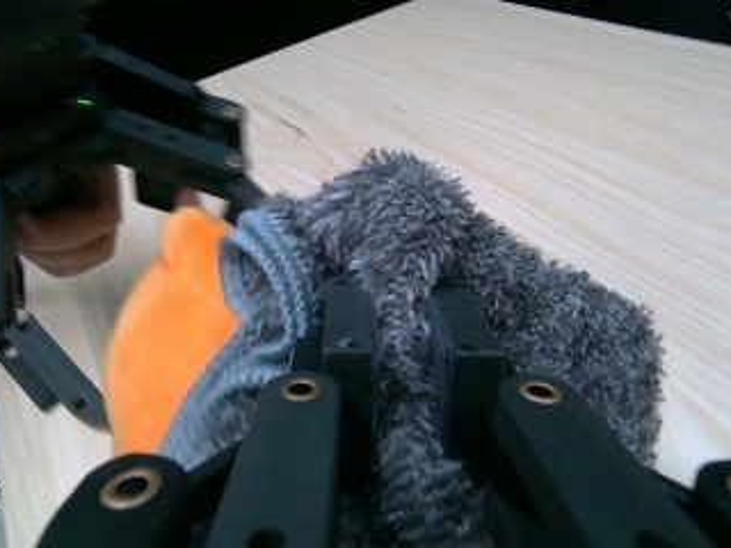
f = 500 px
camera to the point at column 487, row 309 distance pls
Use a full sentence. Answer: Measured from the camera, the point at column 487, row 309 is 10.0 centimetres away.
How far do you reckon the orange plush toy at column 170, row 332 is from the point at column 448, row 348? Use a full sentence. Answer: A string stretched from the orange plush toy at column 170, row 332 to the point at column 448, row 348 would measure 6.7 centimetres.
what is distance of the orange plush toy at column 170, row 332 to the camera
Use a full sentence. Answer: The distance from the camera to the orange plush toy at column 170, row 332 is 11.2 centimetres.
